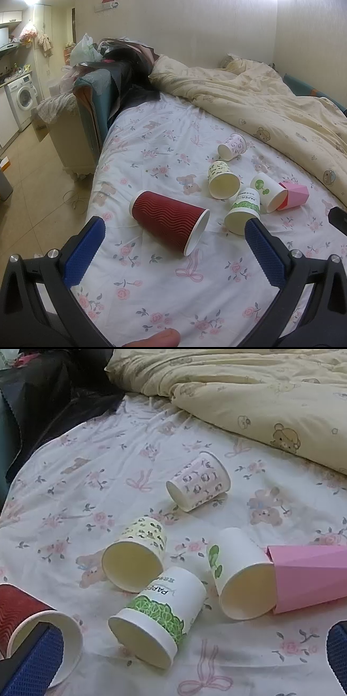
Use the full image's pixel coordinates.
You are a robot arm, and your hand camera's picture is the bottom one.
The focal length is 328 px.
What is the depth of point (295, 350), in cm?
76.3
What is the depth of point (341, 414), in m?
0.436
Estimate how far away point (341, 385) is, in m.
0.566
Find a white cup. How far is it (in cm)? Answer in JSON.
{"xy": [242, 575], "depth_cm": 28.8}
